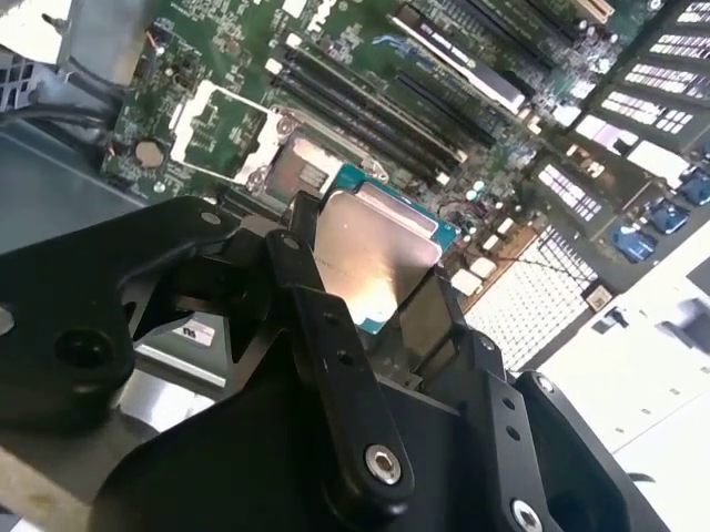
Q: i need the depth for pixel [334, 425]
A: 0.064 metres
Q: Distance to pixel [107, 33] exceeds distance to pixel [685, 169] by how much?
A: 0.080 metres
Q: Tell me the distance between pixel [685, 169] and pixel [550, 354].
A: 0.121 metres
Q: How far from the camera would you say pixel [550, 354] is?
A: 0.249 metres
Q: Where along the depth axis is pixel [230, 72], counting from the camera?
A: 0.307 metres
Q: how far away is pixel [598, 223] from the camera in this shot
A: 0.255 metres
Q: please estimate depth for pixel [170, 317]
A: 0.097 metres
